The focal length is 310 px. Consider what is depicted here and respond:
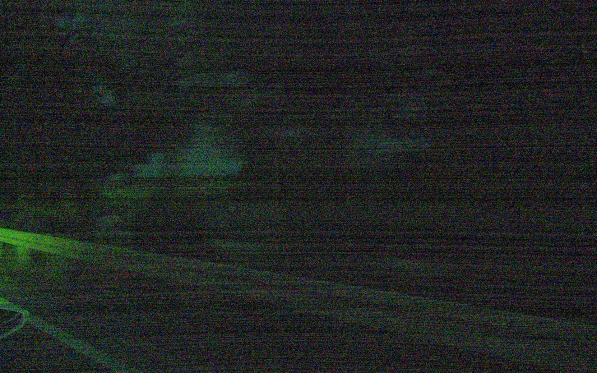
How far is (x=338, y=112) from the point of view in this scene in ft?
16.6

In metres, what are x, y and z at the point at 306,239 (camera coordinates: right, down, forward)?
(0.12, 0.74, 5.00)

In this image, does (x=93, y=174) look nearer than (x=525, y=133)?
No

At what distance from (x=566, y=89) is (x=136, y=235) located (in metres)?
8.92

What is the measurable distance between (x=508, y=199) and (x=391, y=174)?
1.96m

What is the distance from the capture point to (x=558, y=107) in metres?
3.43

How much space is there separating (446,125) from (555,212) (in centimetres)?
164

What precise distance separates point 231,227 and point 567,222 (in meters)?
14.9

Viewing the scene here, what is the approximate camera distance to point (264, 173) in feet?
20.9

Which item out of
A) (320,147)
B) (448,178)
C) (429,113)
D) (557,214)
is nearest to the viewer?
(557,214)

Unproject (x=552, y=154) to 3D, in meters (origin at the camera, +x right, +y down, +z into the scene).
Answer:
(2.89, -0.41, 3.48)

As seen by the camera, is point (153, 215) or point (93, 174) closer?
point (153, 215)

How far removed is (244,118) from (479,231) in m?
5.04

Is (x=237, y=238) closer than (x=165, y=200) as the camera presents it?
No

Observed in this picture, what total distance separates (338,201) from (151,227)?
218 inches

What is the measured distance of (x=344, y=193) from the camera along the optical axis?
203 inches

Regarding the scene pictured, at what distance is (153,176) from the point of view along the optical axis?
8382 millimetres

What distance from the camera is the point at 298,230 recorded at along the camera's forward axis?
17.0ft

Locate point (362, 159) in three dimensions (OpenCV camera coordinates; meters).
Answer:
(1.19, -0.59, 5.71)

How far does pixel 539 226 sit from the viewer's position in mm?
3665

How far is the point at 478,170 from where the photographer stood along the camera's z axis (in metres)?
4.08

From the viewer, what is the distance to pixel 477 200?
4013 millimetres

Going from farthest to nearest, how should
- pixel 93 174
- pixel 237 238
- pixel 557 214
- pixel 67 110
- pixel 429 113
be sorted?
pixel 237 238 → pixel 93 174 → pixel 67 110 → pixel 429 113 → pixel 557 214
